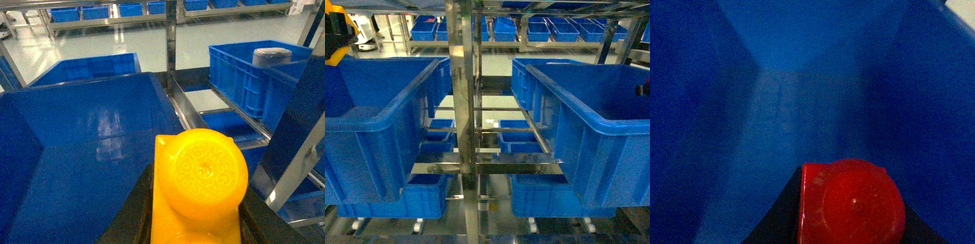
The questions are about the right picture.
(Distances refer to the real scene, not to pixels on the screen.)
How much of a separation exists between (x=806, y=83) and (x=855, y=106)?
104mm

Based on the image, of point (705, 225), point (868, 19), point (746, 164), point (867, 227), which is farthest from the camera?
point (868, 19)

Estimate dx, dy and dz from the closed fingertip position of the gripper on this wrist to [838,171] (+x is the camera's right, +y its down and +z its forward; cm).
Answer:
(-0.1, -0.8, -3.1)

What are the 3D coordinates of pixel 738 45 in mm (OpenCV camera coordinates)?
(-140, -146, 364)

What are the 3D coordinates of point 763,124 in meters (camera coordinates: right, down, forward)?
(-0.083, -0.003, 0.318)

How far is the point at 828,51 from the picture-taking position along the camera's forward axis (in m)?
0.38

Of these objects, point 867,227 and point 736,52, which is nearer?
point 867,227

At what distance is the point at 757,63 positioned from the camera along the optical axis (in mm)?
393

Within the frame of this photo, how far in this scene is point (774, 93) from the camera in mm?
364

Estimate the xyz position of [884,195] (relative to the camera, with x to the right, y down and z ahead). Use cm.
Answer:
(2.2, 2.2, 6.5)

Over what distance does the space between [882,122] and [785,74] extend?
20.5 centimetres

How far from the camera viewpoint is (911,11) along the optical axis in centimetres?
30.7

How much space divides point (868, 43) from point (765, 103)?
0.21m

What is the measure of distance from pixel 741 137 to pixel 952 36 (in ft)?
0.96

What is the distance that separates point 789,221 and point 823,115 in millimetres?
286

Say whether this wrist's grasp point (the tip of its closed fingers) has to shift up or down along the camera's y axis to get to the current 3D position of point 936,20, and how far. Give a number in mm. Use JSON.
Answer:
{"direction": "up", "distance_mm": 152}

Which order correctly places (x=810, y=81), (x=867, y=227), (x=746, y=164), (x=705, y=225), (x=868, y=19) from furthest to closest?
(x=810, y=81) > (x=868, y=19) > (x=746, y=164) > (x=705, y=225) > (x=867, y=227)

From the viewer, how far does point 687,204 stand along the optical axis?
23.5cm

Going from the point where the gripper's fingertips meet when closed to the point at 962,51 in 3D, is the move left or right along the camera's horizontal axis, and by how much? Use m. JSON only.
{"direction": "right", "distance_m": 0.139}

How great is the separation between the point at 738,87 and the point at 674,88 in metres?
0.11

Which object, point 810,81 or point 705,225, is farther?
point 810,81

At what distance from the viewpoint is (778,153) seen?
0.949 feet

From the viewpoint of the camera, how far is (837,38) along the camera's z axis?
1.181ft

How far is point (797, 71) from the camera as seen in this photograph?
0.41 meters

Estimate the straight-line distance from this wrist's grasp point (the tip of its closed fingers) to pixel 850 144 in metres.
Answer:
0.22

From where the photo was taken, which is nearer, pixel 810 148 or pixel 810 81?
pixel 810 148

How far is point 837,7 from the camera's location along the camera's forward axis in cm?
32.1
